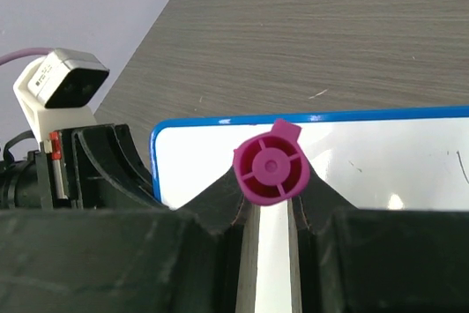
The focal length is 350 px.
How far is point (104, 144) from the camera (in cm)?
26.1
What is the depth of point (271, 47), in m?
0.48
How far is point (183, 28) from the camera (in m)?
0.61
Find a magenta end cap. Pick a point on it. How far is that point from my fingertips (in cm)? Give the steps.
Where the fingertips would meet: at (274, 155), depth ≈ 14.9 cm
Magenta end cap: at (271, 163), depth ≈ 8.6 cm
Forward = object depth - fingertip depth = 8.6 - 14.9 = -6.3 cm
Right of the fingertips ≈ 0.0 cm
Down from the fingertips ≈ -0.6 cm
Total distance = sqrt(forward^2 + right^2 + down^2) = sqrt((-6.3)^2 + 0.0^2 + (-0.6)^2) = 6.3 cm
